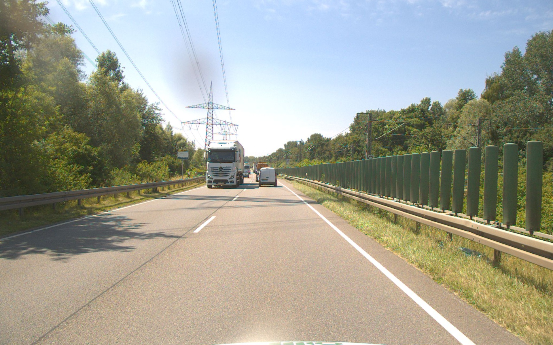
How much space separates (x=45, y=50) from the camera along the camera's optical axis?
16696 millimetres

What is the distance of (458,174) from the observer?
9111mm

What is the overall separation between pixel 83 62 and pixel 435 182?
1798 inches

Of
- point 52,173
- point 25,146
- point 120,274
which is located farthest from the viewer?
point 52,173

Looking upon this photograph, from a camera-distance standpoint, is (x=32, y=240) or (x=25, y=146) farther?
(x=25, y=146)

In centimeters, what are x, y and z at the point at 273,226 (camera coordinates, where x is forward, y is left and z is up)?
(1287, 22, -150)

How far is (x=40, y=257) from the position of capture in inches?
313

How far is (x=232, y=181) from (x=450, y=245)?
107 feet

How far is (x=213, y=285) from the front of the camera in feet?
20.4

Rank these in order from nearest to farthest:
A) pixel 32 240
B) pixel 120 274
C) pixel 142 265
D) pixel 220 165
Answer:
pixel 120 274
pixel 142 265
pixel 32 240
pixel 220 165

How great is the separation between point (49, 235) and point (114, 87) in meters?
36.2

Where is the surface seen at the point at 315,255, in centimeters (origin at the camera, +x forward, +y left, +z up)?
(855, -63, -150)

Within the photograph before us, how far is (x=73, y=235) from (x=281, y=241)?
15.9 ft

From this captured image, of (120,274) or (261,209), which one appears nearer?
(120,274)

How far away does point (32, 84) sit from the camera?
16.3m

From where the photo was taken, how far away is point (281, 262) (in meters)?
7.81

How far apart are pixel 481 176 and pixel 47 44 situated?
12.6 metres

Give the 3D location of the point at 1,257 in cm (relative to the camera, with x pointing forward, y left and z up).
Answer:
(793, 477, -143)

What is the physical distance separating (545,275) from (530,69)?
6634 cm

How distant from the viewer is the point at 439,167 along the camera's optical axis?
34.3ft

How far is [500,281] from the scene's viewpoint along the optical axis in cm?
629

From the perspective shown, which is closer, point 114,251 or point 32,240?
point 114,251

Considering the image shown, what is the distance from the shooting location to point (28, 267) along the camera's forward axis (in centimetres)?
712
